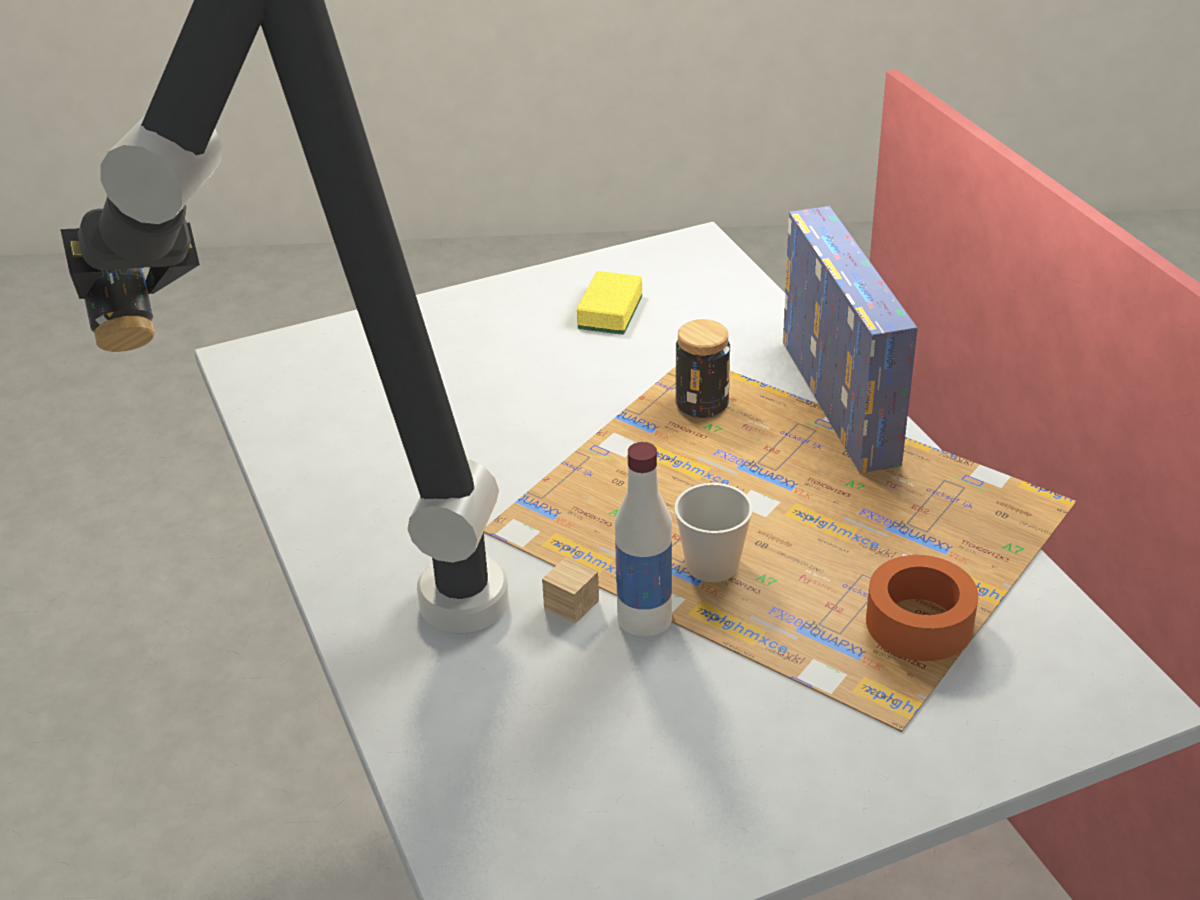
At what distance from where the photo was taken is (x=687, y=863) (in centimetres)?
148.3

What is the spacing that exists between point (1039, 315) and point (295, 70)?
1.22 metres

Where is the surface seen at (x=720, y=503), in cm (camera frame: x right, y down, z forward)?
(13.6, 6.0, 179.6)

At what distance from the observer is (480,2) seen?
3.88 m

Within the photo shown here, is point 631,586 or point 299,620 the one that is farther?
point 299,620

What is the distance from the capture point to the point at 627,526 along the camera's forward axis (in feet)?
5.36

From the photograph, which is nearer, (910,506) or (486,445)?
(910,506)

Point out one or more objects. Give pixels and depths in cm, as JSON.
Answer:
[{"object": "box", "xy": [848, 338], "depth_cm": 188.6}, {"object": "cup", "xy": [713, 514], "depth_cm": 180.4}]

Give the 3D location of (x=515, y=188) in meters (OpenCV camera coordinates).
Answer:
(-0.223, -0.689, 4.193)

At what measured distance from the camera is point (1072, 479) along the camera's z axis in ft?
7.35

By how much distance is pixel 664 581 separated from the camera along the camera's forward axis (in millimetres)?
1680

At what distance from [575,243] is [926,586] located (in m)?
2.63

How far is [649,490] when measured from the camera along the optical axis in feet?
5.29

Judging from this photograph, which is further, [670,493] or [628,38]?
[628,38]

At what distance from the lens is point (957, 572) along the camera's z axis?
1713mm

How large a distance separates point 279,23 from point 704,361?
777 millimetres

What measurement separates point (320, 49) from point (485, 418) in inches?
29.34

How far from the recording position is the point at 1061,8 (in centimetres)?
393.1
